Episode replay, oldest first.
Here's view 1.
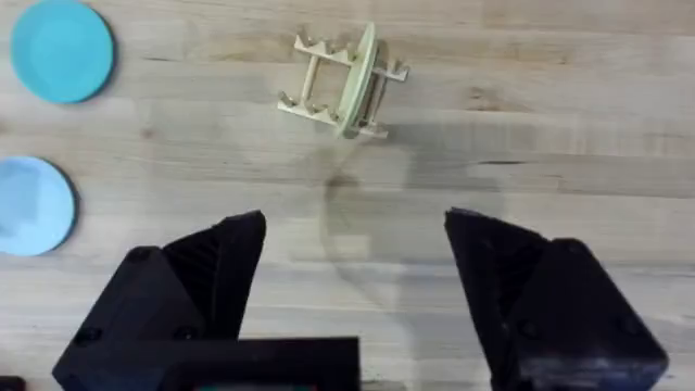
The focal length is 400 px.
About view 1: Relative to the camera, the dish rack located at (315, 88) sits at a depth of 44.9 cm.
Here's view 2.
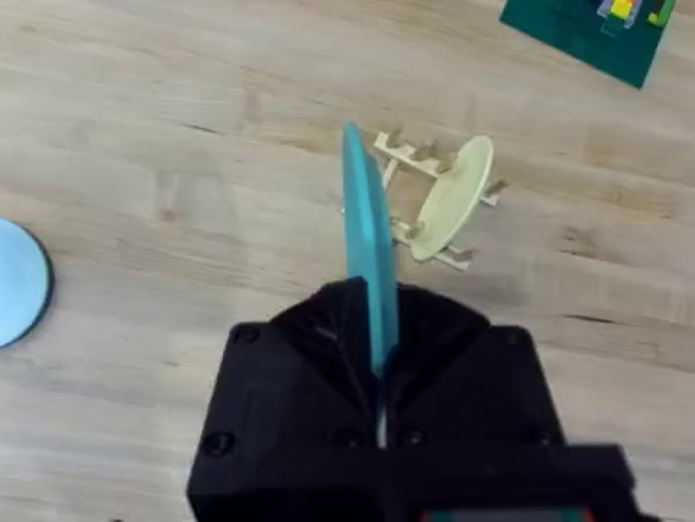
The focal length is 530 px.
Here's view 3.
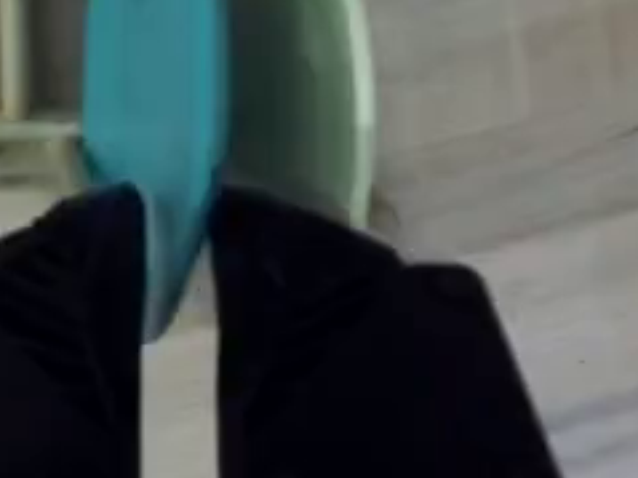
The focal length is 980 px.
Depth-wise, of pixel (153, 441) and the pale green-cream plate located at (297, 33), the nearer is the pale green-cream plate located at (297, 33).
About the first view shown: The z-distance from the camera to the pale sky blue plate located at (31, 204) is 45.6 cm.
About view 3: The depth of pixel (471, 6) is 31.0 cm.
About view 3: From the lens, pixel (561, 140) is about 34.3 cm away.
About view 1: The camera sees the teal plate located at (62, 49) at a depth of 44.5 cm.
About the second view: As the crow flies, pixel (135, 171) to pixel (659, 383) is 52.8 cm.
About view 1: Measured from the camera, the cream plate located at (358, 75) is 33.6 cm away.
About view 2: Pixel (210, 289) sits 47.7 cm from the camera.
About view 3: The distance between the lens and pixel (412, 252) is 34.4 cm.
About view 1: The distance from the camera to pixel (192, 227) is 46.1 cm.
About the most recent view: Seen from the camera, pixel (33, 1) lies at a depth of 26.3 cm.
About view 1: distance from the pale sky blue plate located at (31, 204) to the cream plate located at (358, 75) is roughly 40.9 cm
